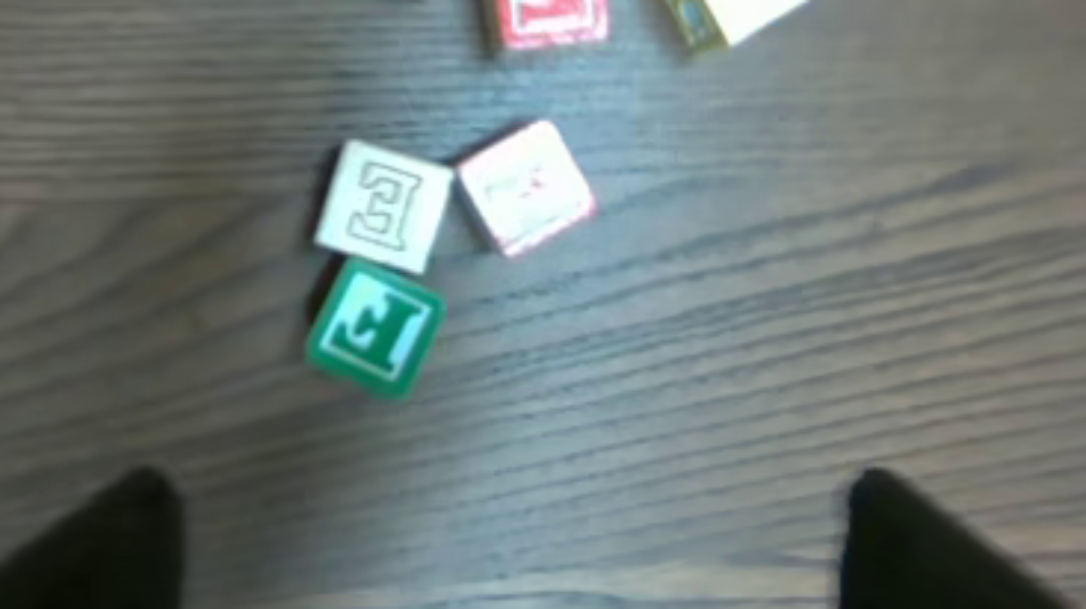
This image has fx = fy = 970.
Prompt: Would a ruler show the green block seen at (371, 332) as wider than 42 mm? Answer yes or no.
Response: No.

